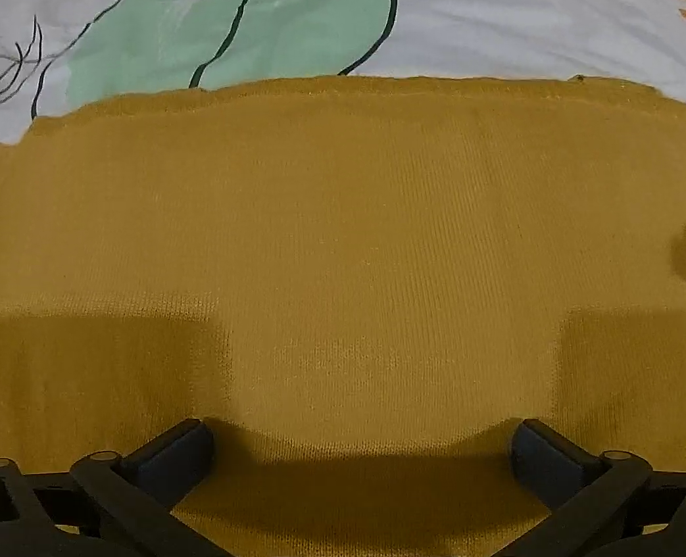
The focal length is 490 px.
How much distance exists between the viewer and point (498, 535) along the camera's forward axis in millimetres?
112

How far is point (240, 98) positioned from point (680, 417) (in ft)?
0.70

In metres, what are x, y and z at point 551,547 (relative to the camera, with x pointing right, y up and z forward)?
(0.032, -0.041, 0.062)

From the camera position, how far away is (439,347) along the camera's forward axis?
140mm

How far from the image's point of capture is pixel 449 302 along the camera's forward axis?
0.15 meters

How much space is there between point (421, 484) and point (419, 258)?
0.07 m

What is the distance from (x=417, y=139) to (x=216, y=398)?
4.75 inches

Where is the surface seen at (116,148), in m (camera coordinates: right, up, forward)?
(-0.100, 0.058, 0.195)

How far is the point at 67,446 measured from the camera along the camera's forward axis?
125mm

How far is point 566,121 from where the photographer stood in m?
0.19

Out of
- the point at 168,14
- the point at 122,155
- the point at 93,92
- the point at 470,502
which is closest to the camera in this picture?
the point at 470,502

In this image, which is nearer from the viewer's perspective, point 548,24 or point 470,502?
point 470,502

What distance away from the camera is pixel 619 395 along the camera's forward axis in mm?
128

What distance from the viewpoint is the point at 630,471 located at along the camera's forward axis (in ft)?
0.27

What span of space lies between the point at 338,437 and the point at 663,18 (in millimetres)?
377

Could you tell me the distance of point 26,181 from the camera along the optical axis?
188mm

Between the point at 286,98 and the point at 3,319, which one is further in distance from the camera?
the point at 286,98

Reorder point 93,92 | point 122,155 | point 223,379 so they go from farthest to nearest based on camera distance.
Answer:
point 93,92, point 122,155, point 223,379

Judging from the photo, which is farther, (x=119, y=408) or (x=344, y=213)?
(x=344, y=213)

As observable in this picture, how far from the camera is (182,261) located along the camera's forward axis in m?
0.16

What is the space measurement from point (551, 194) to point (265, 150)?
11.0cm

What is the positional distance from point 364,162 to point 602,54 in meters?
0.17

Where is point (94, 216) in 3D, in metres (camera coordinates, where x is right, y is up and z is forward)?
(-0.097, 0.026, 0.173)
